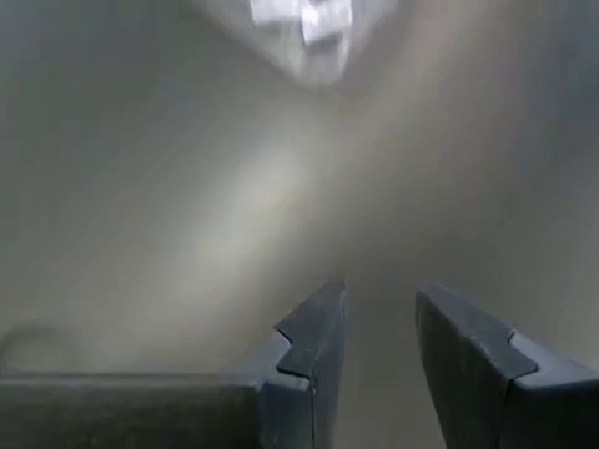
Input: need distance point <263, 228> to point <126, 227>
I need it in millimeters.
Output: 89 mm
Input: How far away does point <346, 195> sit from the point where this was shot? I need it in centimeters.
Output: 27 cm
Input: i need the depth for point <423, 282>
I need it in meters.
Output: 0.26 m
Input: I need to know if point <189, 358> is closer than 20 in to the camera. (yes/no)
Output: yes
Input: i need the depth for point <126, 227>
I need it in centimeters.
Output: 28 cm
